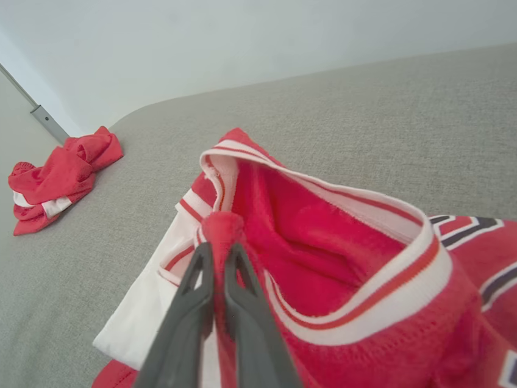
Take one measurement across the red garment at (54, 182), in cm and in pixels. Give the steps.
Physical span ~ 15.5 cm
Opposite edges: (14, 203), (121, 149)
Apparent span = sqrt((121 - 14)**2 + (203 - 149)**2) = 120 px
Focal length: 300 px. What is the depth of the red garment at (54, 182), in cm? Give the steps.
Distance from the camera = focal length * physical span / apparent span = 300 * 15.5 / 120 = 38.8 cm
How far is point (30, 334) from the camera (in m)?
0.266
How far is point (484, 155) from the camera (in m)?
0.167
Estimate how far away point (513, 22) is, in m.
0.328
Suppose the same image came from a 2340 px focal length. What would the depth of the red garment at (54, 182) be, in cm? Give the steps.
Distance from the camera = focal length * physical span / apparent span = 2340 * 15.5 / 120 = 302.2 cm
